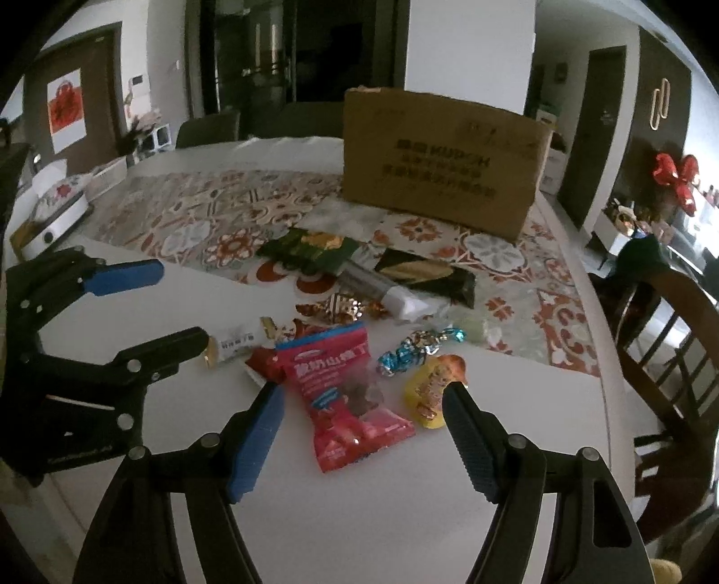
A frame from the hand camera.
### Tell me which of the spot at (514,103) and the spot at (273,471) is more distant from the lens.
the spot at (514,103)

### How far is the spot at (489,420) from where the picture was taken?
0.079 m

### Along the viewing direction, how far away is the spot at (414,349)?
0.171 m

### Estimate the distance between the camera and the spot at (601,339).
0.195 m

